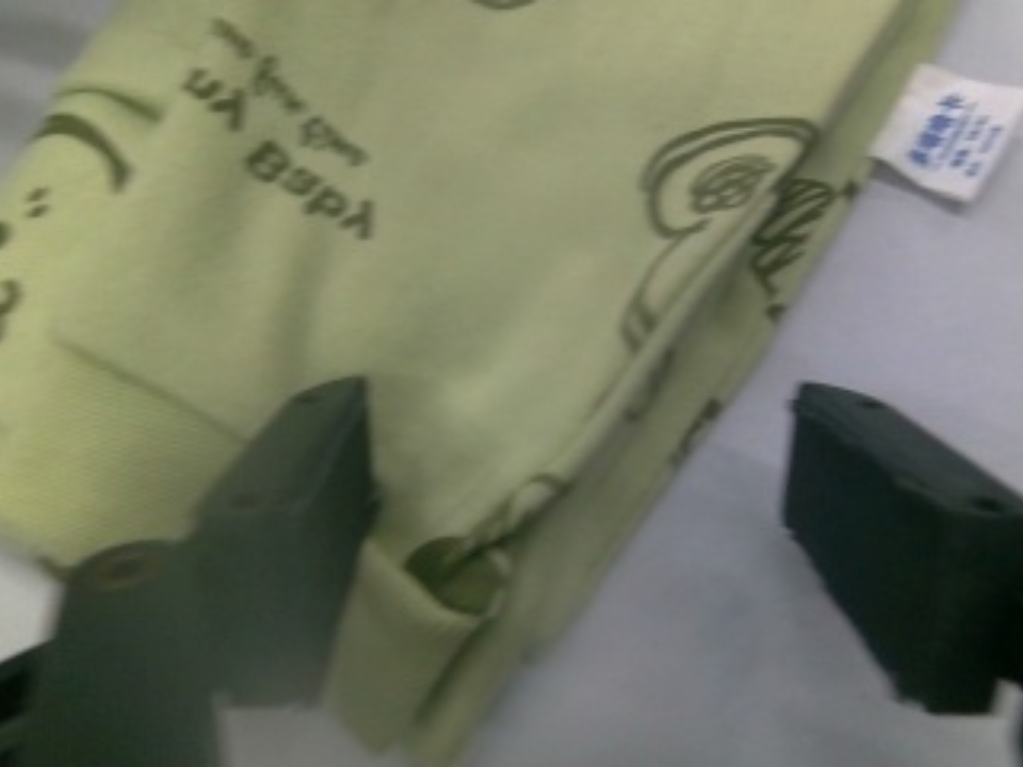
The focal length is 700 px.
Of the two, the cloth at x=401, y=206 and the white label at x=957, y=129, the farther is the white label.
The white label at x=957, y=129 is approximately 2.1 centimeters in width.
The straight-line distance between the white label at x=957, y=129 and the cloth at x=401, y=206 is 11.0 centimeters.
